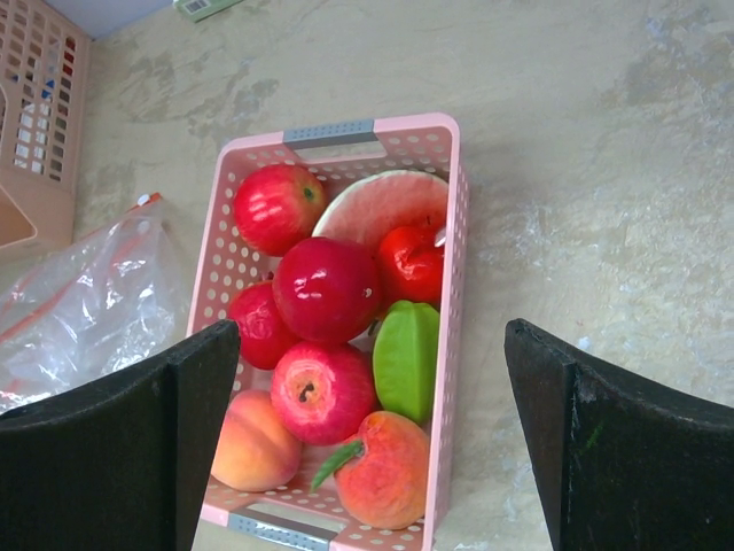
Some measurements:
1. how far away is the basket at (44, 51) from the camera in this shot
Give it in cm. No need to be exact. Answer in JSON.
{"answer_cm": 57}
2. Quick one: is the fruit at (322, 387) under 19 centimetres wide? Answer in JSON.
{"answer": true}
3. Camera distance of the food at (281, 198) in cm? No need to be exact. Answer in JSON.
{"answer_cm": 35}
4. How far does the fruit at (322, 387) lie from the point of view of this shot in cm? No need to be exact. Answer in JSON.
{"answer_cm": 31}
